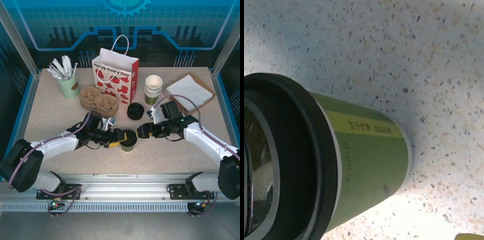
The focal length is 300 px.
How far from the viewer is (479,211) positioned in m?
0.185

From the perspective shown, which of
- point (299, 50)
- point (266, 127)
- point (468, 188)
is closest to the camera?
point (266, 127)

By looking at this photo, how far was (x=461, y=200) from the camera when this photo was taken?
0.191 m

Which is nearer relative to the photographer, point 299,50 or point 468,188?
point 468,188

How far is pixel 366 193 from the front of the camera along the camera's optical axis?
14.8cm

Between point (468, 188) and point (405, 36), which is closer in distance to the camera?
point (468, 188)

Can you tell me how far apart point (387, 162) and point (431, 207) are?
0.057m

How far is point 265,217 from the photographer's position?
0.111m

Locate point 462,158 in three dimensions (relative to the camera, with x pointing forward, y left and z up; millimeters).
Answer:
(192, -60, -24)

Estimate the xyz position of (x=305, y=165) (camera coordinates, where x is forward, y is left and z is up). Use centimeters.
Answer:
(11.3, 2.2, -1.7)

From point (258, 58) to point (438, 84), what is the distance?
0.196m

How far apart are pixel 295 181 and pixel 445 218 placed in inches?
4.82

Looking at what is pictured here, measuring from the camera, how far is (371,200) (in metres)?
0.159

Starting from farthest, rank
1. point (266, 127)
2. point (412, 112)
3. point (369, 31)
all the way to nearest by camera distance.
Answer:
point (369, 31) > point (412, 112) > point (266, 127)

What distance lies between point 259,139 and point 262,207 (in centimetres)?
2.7

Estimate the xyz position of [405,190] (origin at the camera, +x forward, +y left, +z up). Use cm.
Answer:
(21.2, -2.8, -4.9)

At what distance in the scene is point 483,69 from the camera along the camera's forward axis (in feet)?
0.618

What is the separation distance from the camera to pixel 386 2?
22.7 centimetres

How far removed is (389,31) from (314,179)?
5.67 inches

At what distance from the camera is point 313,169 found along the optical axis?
0.115 metres

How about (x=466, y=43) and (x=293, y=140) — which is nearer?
(x=293, y=140)

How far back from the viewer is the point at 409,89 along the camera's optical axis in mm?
214

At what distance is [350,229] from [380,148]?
105 mm
